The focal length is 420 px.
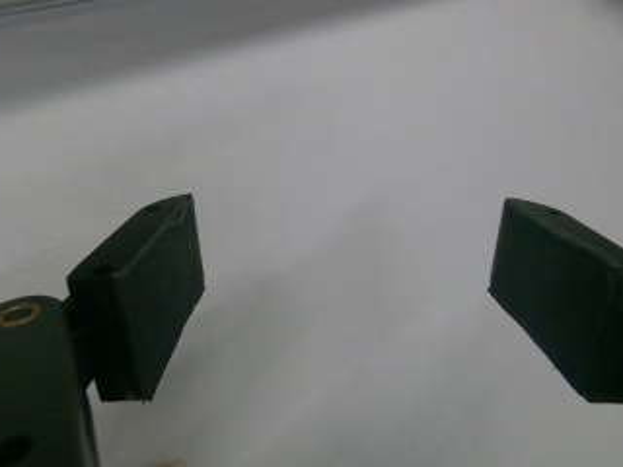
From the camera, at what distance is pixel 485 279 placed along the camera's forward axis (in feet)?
0.530

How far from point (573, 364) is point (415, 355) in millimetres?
64

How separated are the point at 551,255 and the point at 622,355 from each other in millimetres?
21

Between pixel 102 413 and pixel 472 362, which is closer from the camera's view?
pixel 102 413

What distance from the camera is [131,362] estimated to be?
73mm

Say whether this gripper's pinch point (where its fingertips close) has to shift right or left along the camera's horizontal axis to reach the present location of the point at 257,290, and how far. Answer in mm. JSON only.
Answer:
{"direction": "left", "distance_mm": 24}

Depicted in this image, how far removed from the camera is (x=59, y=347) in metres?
0.062

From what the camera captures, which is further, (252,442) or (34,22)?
(34,22)

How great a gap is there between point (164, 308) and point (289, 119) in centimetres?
11.4

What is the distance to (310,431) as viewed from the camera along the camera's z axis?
0.398 ft

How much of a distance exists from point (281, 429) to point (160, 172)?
94 millimetres

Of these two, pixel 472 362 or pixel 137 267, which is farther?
pixel 472 362

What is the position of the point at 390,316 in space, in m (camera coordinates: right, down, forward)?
(0.027, 0.028, 0.145)

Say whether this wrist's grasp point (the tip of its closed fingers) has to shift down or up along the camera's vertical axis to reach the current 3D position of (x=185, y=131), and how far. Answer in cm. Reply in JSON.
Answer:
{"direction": "up", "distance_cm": 3.4}

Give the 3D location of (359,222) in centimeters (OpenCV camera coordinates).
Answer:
(1.8, -0.4, 16.0)

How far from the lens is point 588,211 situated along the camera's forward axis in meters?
0.193

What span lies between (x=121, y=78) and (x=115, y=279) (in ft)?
0.416

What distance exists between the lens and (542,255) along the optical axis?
0.087 metres

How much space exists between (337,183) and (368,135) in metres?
0.032

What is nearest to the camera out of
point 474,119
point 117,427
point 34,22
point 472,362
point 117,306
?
point 117,306

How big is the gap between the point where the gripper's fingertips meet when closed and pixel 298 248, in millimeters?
44

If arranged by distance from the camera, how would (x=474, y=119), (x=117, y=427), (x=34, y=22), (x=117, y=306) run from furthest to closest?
(x=474, y=119) → (x=34, y=22) → (x=117, y=427) → (x=117, y=306)

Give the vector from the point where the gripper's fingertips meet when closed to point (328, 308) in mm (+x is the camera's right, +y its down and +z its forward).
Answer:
(-1, 29, 33)

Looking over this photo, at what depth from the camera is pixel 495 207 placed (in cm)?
18.1

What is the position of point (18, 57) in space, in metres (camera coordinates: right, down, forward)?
(-0.110, -0.066, 0.160)

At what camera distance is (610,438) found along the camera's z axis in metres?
0.141

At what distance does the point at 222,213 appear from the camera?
14.9 centimetres
